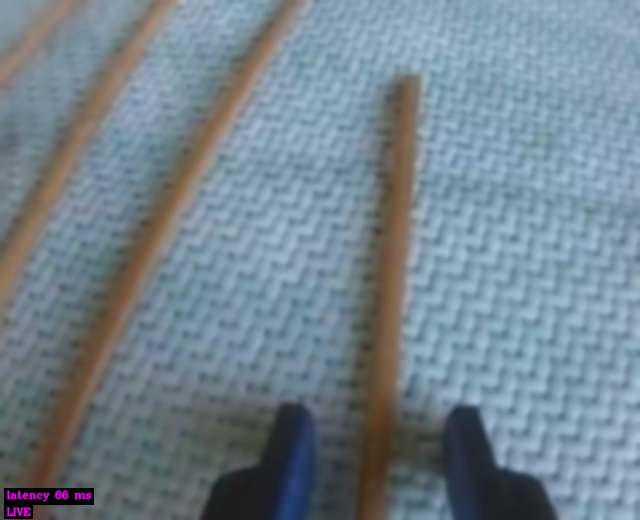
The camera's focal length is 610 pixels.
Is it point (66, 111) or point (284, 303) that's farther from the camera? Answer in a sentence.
Of the two, point (66, 111) and point (284, 303), the farther is point (66, 111).
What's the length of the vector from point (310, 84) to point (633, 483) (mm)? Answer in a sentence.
The estimated distance from point (633, 483) to point (310, 84) is 149 mm.
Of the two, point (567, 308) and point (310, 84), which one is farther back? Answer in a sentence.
Measured from the camera, the farther of point (567, 308) and point (310, 84) is point (310, 84).
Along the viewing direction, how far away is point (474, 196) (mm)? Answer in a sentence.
The distance between the lens and point (474, 196) is 160 mm.
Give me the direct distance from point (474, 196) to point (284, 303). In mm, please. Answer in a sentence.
distance from point (474, 196) to point (284, 303) is roughly 59 mm
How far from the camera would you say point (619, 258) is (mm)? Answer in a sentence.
Point (619, 258) is at a depth of 147 mm.
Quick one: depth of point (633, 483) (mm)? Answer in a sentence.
Along the camera's viewing axis, point (633, 483) is 114 mm out.
